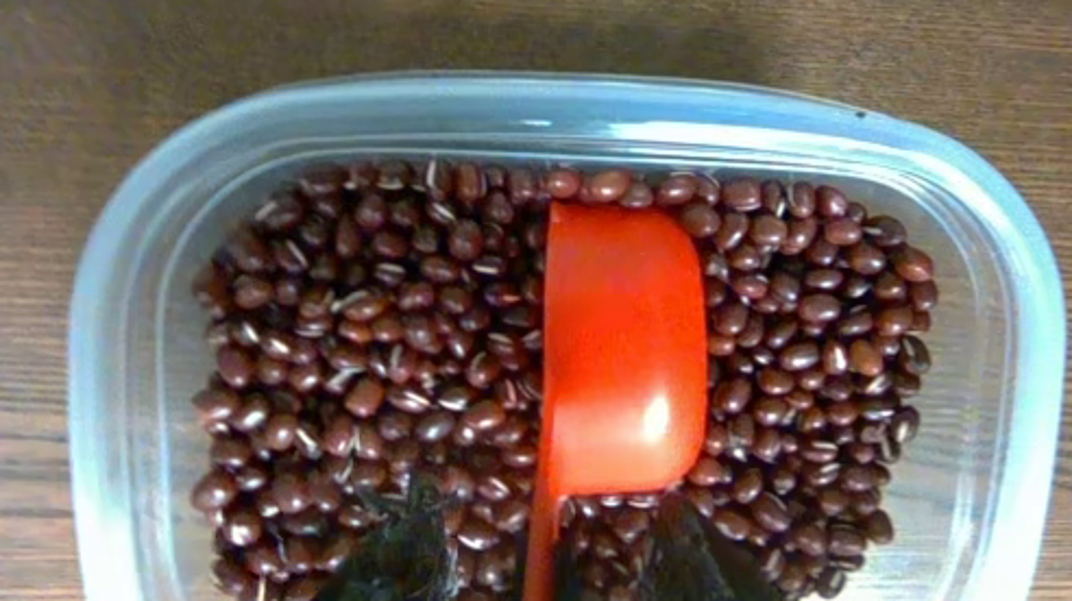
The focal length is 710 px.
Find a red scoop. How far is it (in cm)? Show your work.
Location: (624, 356)
Edge pixels: (540, 430), (701, 443)
Span in pixels = √((701 − 540)² + (443 − 430)²) = 162 px
Actual span ≈ 2.9 cm
Distance = focal length × actual span / span in pixels = 710 × 2.9 / 162 = 12.7 cm
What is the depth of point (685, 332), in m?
0.123
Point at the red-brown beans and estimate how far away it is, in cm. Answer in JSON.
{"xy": [367, 377], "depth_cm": 13.1}
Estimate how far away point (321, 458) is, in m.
0.132
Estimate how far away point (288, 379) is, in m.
0.129
